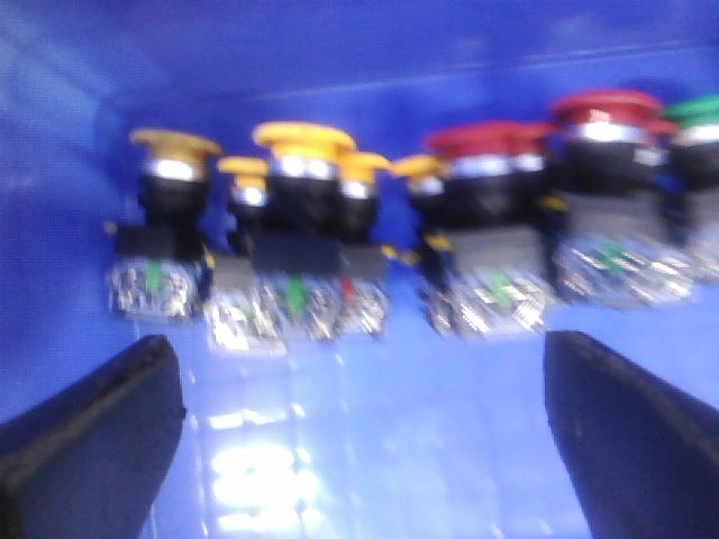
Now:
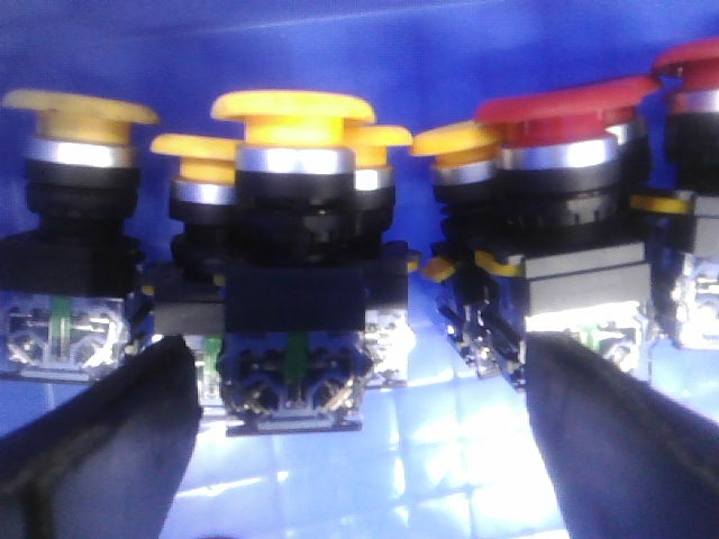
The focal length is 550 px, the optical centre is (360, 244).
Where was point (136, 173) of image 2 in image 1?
[207, 186]
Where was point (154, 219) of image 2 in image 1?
[218, 221]
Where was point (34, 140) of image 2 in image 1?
[146, 164]
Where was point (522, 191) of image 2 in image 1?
[453, 193]
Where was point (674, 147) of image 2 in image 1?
[565, 167]
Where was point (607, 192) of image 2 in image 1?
[507, 193]
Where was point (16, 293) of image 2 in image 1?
[127, 262]
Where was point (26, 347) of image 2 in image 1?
[130, 300]
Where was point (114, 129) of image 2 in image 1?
[195, 156]
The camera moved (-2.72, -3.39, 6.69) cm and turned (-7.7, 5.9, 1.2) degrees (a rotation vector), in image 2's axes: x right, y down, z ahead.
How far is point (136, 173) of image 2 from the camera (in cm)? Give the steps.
Match in image 1: (207, 186)
Lens distortion: small
With the camera's turn undone = (207, 186) rotated by (7.7, -5.9, -1.2) degrees = (137, 110)
Disparity in y = 110 - 173 = -63 px
Pixels from centre = 110 - 244 = -134 px
Depth = (focal length * move down - pixels from centre * move ahead) / disparity = (550 * (-3.39) - (-134) * 6.69) / (-63) = (-1864.5 - (-896.46)) / (-63) = -968.04 / (-63) = 15.4 cm
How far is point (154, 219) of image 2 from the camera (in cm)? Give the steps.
Match in image 1: (218, 221)
Lens distortion: small
With the camera's turn undone = (218, 221) rotated by (7.7, -5.9, -1.2) degrees = (152, 148)
Disparity in y = 148 - 219 = -71 px
Pixels from centre = 148 - 244 = -96 px
Depth = (focal length * move down - pixels from centre * move ahead) / disparity = (550 * (-3.39) - (-96) * 6.69) / (-71) = (-1864.5 - (-642.24)) / (-71) = -1222.26 / (-71) = 17.2 cm
